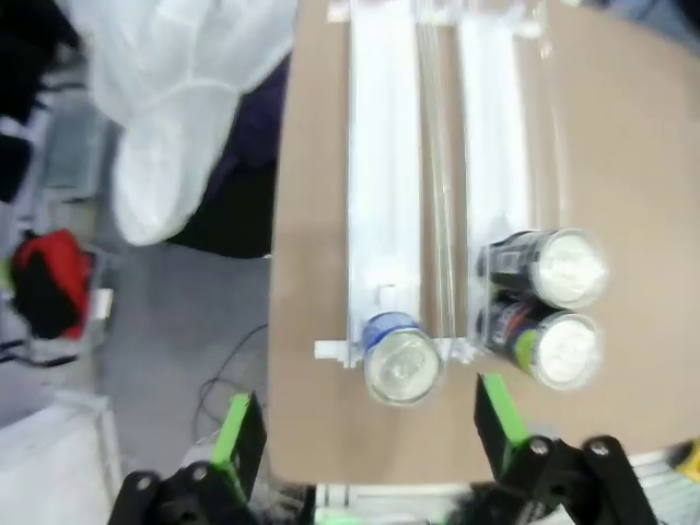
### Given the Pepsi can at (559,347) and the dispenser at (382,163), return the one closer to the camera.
Pepsi can

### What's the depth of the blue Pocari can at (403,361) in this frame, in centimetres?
24.6

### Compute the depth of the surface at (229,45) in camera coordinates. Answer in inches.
24.2

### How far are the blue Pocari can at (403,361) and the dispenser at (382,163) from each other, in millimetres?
215

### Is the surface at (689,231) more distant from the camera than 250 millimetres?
Yep.

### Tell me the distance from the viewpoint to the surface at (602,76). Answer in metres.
0.380

